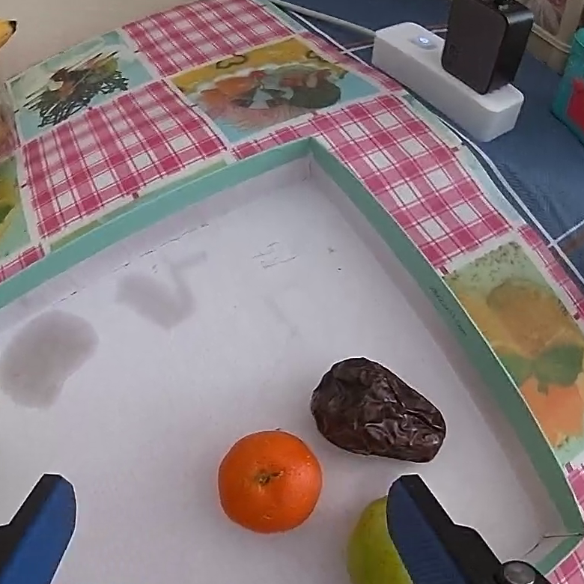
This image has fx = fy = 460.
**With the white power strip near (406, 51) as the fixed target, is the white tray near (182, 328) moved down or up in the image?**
up

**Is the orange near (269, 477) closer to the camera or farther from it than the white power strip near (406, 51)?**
closer

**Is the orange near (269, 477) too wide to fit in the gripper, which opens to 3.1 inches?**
No

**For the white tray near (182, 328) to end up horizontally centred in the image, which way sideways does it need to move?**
right

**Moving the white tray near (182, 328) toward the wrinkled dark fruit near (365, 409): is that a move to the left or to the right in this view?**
right

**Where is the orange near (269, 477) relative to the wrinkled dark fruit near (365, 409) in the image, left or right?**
left

